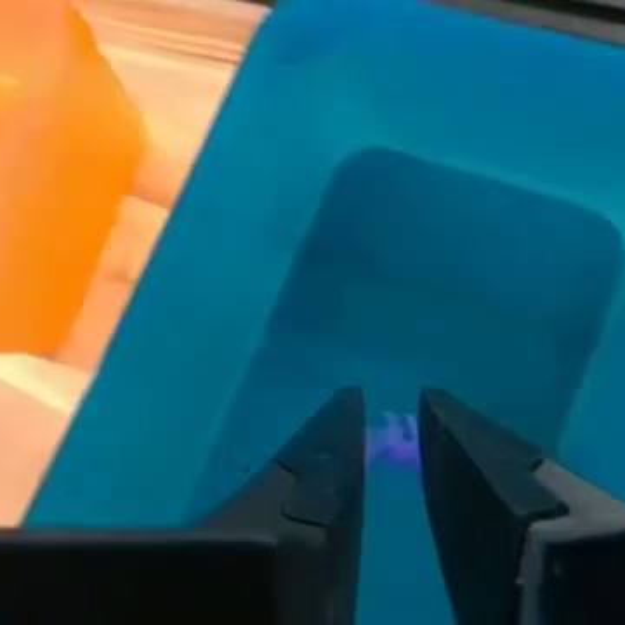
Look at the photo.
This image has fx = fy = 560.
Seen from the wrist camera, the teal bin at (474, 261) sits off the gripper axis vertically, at 0.4 cm up.
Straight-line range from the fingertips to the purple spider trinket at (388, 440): 8.2 cm.
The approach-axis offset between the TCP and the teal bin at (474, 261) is 9.2 cm.
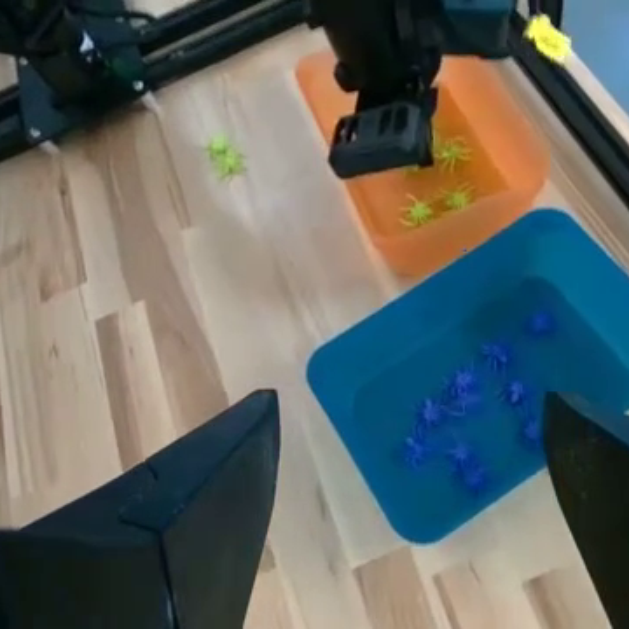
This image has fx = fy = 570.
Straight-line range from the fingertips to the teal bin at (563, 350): 28.7 cm.
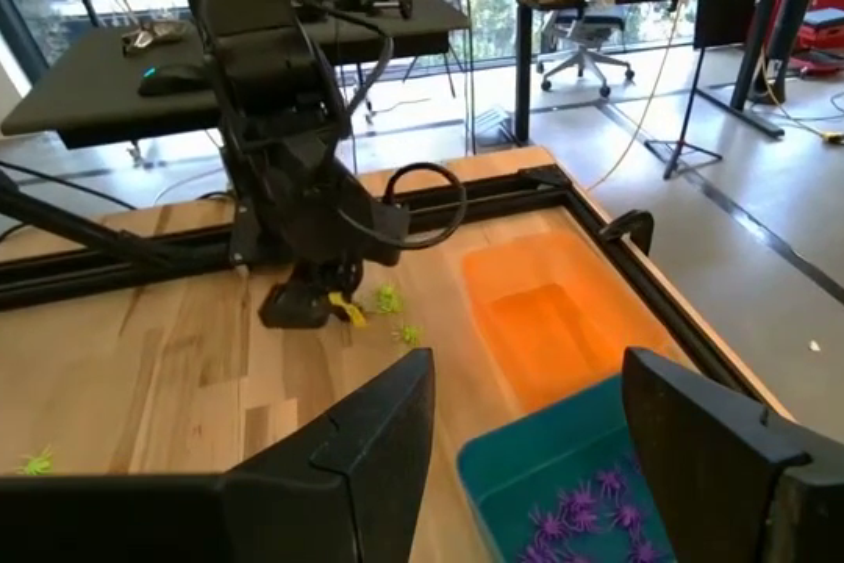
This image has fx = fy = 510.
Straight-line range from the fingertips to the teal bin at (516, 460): 29.5 cm.
